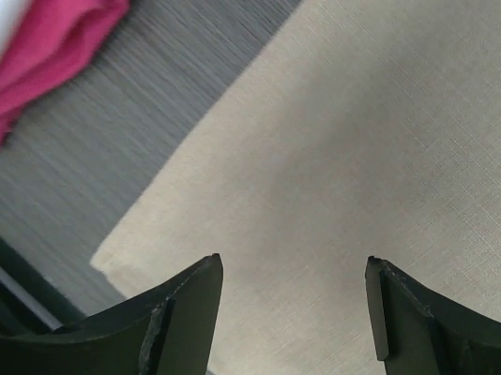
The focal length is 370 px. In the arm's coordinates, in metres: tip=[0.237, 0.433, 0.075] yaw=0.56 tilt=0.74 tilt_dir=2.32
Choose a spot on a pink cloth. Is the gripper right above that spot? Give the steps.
Pink cloth: pixel (54, 42)
Going straight down, the gripper lands at: (313, 242)
Offset right in the picture ≈ -0.123 m
Offset up in the picture ≈ 0.099 m
Picture right, in the arm's axes = (cos(yaw), sin(yaw)) = (cos(0.56), sin(0.56)) = (0.847, 0.531)
Picture up, in the arm's axes = (-sin(yaw), cos(yaw)) = (-0.531, 0.847)
Move = offset right · picture right + offset up · picture up = -0.123 · (0.847, 0.531) + 0.099 · (-0.531, 0.847) = (-0.157, 0.019) m
Goal = tip + move = (0.237, 0.433) + (-0.157, 0.019) = (0.080, 0.452) m
Length of the move = √((-0.157)² + 0.019²) = 0.158 m
Lined up (within 0.02 m)? 0.158 ≥ 0.02, so no
